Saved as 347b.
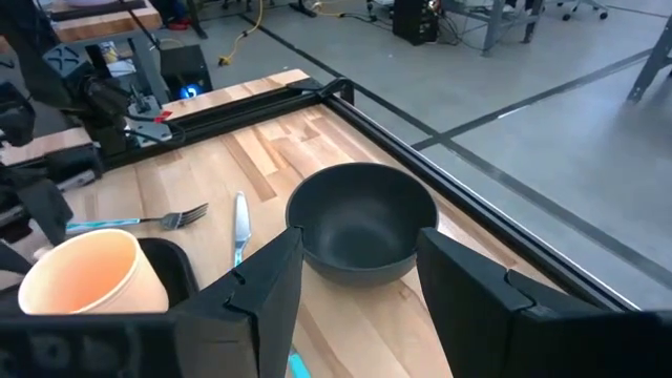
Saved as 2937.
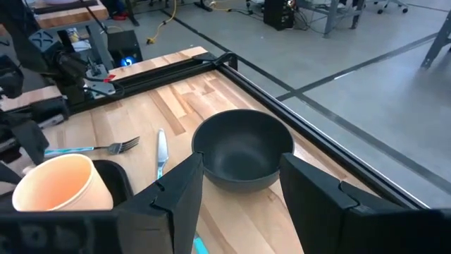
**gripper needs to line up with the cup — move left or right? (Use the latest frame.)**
left

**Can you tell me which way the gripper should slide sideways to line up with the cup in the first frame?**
left

